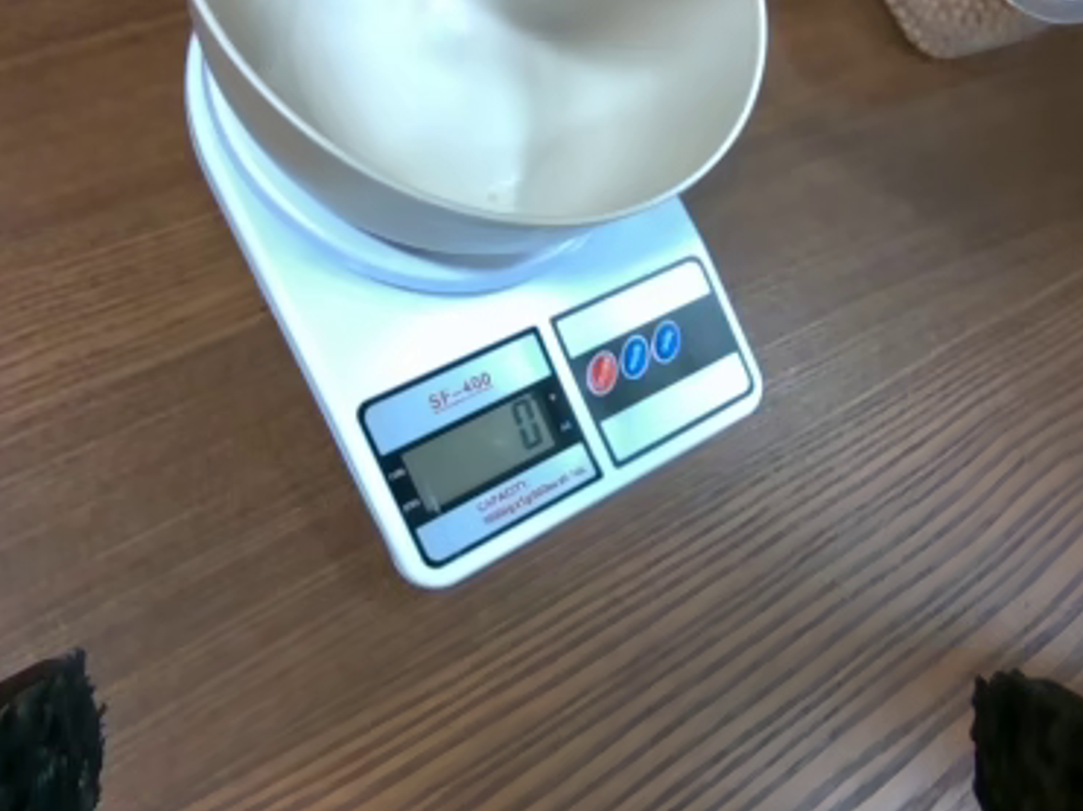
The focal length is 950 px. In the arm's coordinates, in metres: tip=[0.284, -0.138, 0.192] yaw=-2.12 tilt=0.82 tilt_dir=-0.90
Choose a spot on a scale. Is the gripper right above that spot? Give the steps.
Scale: at (500, 436)
Where the gripper would land: (314, 685)
Error right in the image ≈ 0.050 m
Error up in the image ≈ 0.076 m
Image right, in the arm's axes = (cos(yaw), sin(yaw)) = (cos(-2.12), sin(-2.12)) = (-0.522, -0.853)
Image up, in the arm's axes = (-sin(yaw), cos(yaw)) = (0.853, -0.522)
Move = error right × image right + error up × image up = 0.050 × (-0.522, -0.853) + 0.076 × (0.853, -0.522) = (0.039, -0.082) m
Goal = tip + move = (0.284, -0.138) + (0.039, -0.082) = (0.323, -0.220) m
Distance to move = √(0.039² + (-0.082)²) = 0.091 m
Lined up (within 0.02 m)? 0.091 ≥ 0.02, so no
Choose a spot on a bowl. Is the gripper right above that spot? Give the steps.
Bowl: at (471, 59)
Where the gripper would land: (314, 685)
Error right in the image ≈ 0.028 m
Error up in the image ≈ 0.193 m
Image right, in the arm's axes = (cos(yaw), sin(yaw)) = (cos(-2.12), sin(-2.12)) = (-0.522, -0.853)
Image up, in the arm's axes = (-sin(yaw), cos(yaw)) = (0.853, -0.522)
Move = error right × image right + error up × image up = 0.028 × (-0.522, -0.853) + 0.193 × (0.853, -0.522) = (0.150, -0.125) m
Goal = tip + move = (0.284, -0.138) + (0.150, -0.125) = (0.434, -0.263) m
Distance to move = √(0.150² + (-0.125)²) = 0.195 m
Lined up (within 0.02 m)? 0.195 ≥ 0.02, so no
